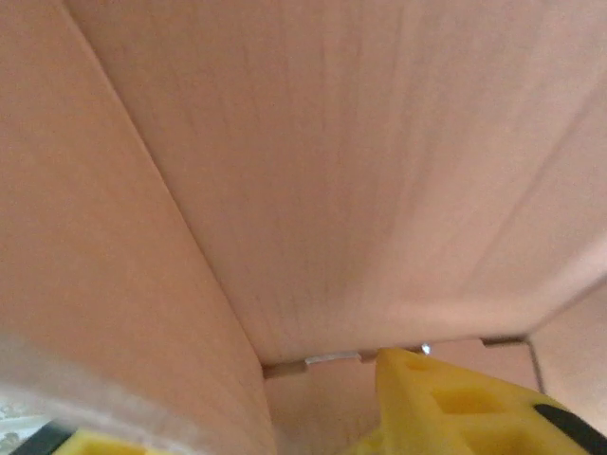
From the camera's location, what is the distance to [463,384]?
71 millimetres

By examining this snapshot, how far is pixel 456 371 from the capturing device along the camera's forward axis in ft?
0.248

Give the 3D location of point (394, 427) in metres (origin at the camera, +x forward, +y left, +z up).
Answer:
(0.073, -0.018, -0.040)

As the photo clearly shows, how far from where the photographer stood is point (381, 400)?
84 mm

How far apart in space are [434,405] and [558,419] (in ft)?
0.062

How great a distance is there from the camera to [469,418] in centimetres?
6.0

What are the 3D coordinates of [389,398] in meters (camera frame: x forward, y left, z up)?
(0.077, -0.017, -0.036)

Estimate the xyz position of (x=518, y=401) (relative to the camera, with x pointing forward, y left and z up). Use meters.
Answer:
(0.064, -0.037, -0.030)

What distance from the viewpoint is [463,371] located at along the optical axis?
75 mm

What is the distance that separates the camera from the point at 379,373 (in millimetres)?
85

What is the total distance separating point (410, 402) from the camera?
2.57 inches

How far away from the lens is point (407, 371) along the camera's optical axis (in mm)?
76

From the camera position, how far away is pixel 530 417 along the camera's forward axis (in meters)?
0.059
